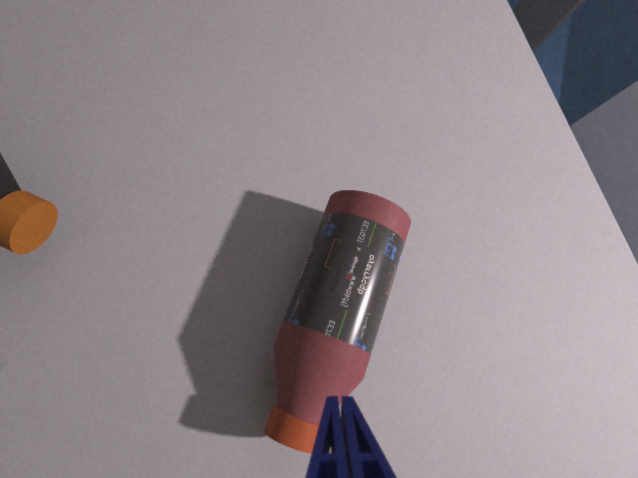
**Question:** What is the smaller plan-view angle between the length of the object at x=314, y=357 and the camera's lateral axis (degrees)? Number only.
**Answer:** 70

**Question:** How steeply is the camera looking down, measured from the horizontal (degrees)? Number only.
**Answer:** 73

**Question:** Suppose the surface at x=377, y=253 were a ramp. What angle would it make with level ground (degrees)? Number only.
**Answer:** 16

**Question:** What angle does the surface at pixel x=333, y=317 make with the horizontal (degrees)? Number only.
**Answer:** 10

